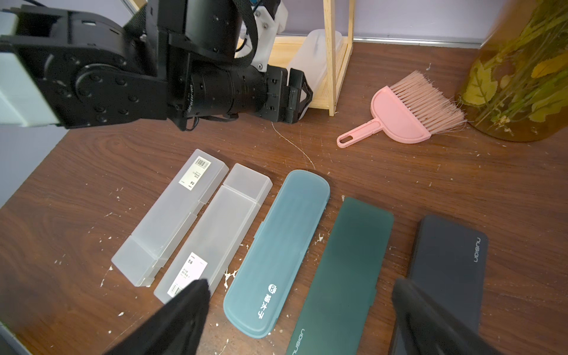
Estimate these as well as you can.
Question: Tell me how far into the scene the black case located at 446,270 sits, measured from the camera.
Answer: 230 millimeters

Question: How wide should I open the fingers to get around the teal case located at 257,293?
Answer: 76 millimeters

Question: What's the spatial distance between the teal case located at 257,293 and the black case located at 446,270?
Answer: 231 millimeters

